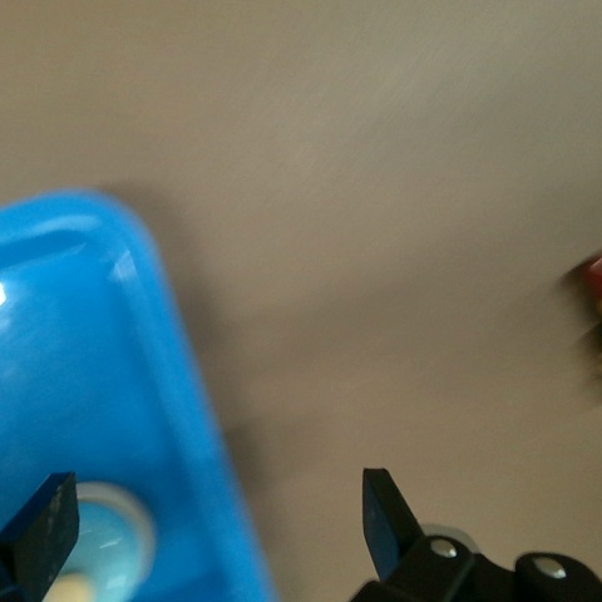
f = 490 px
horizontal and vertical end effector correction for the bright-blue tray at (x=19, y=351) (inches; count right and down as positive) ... (-4.0, -1.1)
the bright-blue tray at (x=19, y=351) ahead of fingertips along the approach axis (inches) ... 3.0
